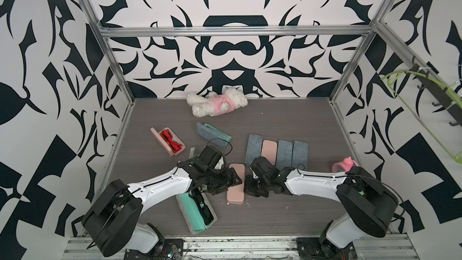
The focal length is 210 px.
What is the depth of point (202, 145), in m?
1.034
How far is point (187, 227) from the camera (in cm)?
75.8
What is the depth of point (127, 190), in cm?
46.7
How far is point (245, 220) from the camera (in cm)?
82.2
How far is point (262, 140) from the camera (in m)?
1.017
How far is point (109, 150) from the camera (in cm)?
106.4
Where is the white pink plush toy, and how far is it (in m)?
(213, 104), 1.078 m
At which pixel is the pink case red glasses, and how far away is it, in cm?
(174, 145), 101.7 cm
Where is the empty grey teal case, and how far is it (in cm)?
(215, 135), 97.4 cm
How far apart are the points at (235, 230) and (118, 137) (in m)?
0.754
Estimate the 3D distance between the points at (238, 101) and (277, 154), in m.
0.335
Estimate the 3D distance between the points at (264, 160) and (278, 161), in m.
0.252
